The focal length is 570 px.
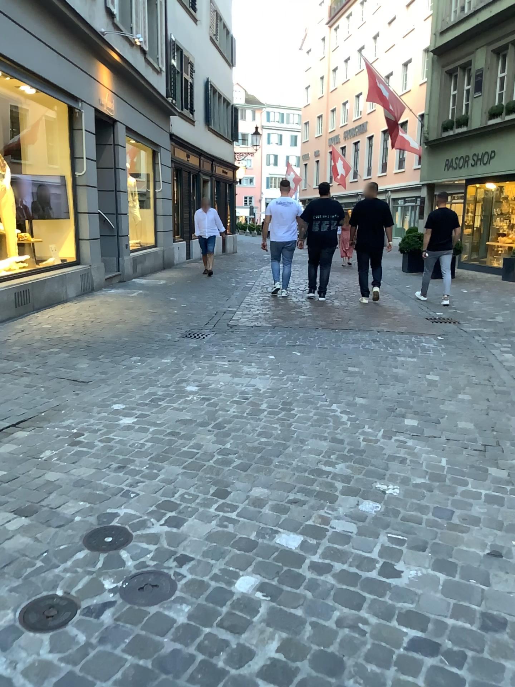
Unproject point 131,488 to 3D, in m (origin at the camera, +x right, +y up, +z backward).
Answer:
(-0.56, -0.69, -2.57)

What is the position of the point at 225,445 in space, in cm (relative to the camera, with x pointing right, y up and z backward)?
(-17, -59, -309)

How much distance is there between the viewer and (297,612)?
5.87ft

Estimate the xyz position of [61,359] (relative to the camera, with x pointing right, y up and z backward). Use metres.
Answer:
(-1.66, -0.20, -4.86)

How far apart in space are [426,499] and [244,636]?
1.19m

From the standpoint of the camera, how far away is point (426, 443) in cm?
321

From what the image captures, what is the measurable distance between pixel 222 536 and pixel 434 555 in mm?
797

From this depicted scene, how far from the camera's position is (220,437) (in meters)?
3.20

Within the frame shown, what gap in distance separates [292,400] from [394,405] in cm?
68

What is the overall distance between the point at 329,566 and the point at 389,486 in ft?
2.43

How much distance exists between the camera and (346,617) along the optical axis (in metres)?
1.78

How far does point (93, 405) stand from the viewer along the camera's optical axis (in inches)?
146

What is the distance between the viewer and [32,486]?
102 inches

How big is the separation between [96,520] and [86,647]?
0.70 metres

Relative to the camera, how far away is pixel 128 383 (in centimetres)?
418

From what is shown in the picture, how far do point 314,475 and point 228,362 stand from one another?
6.85ft

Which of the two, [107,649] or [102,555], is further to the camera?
[102,555]

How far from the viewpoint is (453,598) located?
1888 millimetres

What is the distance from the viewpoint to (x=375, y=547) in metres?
2.16
